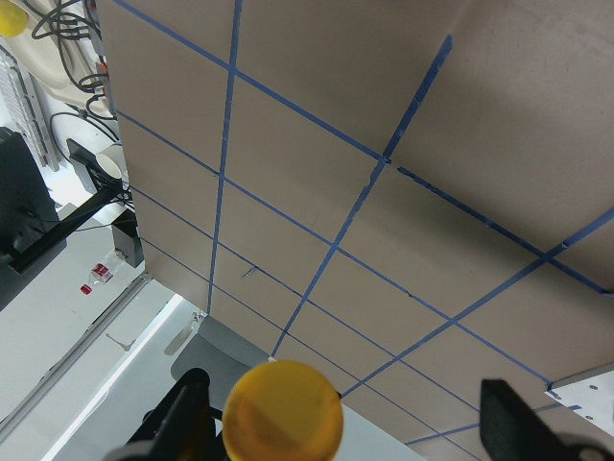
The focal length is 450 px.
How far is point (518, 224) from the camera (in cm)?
54.9
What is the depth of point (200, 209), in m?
0.92
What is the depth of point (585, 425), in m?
0.78
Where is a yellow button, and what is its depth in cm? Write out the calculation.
Position in the image: (282, 412)
Edges: (224, 411), (342, 411)
Size in the image = 342 - 224 = 118 px
Real size ≈ 3.9 cm
Depth = focal length · real size / size in the image = 450 · 3.9 / 118 = 14.9 cm
